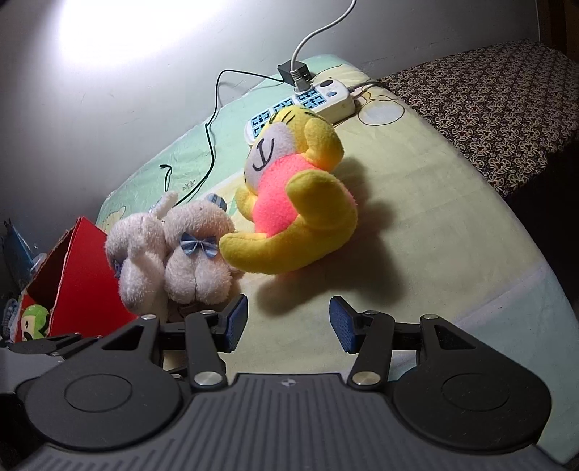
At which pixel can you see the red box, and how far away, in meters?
[76,278], 0.247 meters

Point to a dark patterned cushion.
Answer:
(507,97)

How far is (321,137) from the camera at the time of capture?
0.218m

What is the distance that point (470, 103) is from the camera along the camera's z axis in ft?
1.467

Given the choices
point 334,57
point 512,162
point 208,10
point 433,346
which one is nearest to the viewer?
point 433,346

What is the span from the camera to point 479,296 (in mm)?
177

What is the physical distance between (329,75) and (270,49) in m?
0.198

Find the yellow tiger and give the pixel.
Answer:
(289, 203)

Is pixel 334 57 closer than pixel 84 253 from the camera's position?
No

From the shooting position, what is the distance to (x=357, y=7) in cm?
49.9

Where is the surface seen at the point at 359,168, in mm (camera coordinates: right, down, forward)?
(85, -81, 315)

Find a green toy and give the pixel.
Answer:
(34, 320)

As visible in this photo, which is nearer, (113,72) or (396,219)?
(396,219)

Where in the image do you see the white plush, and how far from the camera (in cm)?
(174,253), 26.9 cm

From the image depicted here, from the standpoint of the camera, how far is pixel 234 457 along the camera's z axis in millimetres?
34

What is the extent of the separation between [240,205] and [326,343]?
0.553ft

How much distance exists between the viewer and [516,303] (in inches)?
6.08

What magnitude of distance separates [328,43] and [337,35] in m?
0.034

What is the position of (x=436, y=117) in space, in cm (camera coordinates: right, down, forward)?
(30.5, -24.3, 46.5)

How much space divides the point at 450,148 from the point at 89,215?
0.993 meters

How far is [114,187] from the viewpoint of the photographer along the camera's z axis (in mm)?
707

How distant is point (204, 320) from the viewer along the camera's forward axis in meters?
0.089
